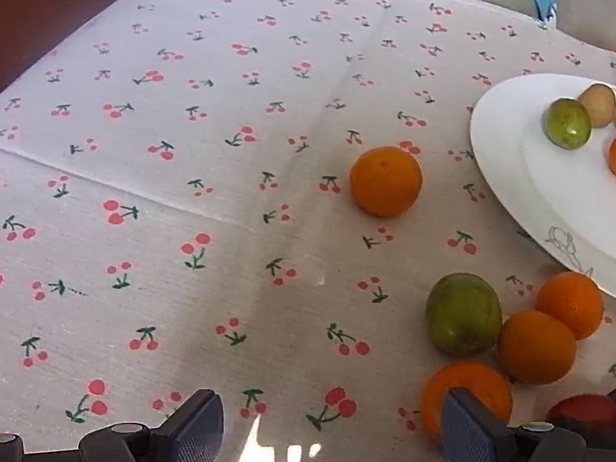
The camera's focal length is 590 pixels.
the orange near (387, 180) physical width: 33 millimetres
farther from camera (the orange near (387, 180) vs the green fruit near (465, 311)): The orange
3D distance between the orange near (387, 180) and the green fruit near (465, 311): 75 millimetres
